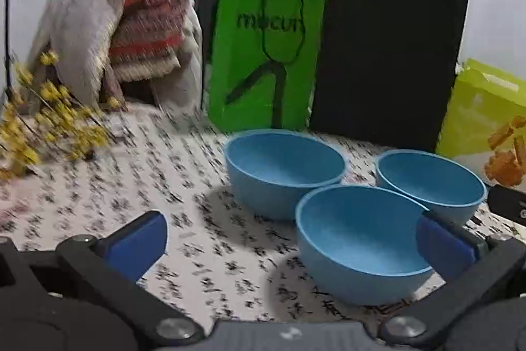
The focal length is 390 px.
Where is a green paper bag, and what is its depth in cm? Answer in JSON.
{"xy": [268, 29], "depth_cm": 68.1}
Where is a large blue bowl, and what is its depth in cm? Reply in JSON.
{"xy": [451, 190], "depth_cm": 53.7}
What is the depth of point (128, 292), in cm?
6.8
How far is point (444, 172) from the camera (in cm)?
54.9
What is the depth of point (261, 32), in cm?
67.7
